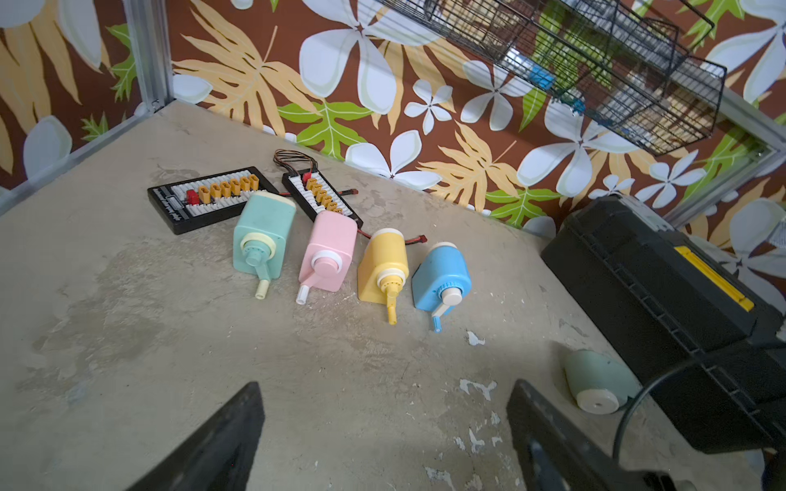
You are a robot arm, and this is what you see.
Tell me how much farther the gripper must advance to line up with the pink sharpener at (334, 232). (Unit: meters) 0.235 meters
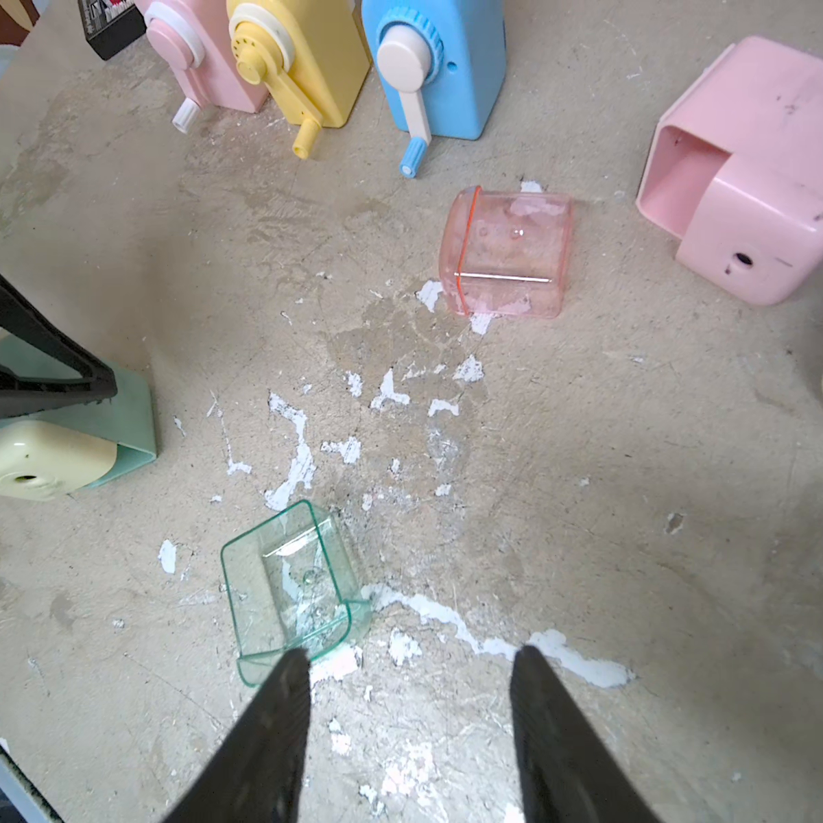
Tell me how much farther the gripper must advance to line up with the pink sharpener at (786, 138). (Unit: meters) 0.132 meters
